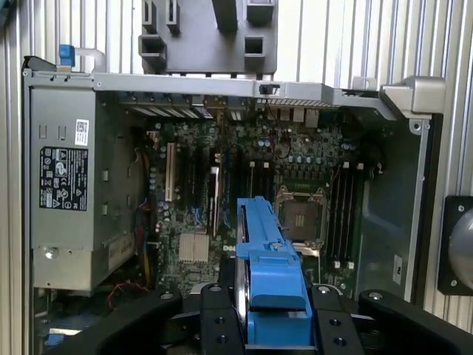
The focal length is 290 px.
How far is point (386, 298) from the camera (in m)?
0.11
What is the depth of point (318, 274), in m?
0.45
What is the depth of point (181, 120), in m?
0.44
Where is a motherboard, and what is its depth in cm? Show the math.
Location: (303, 163)
Endpoints: (150, 200), (359, 203)
Size in the image = sqrt((359 - 150)^2 + (203 - 200)^2) = 209 px
Actual size ≈ 31.9 cm
Depth = focal length * actual size / size in the image = 290 * 31.9 / 209 = 44.3 cm
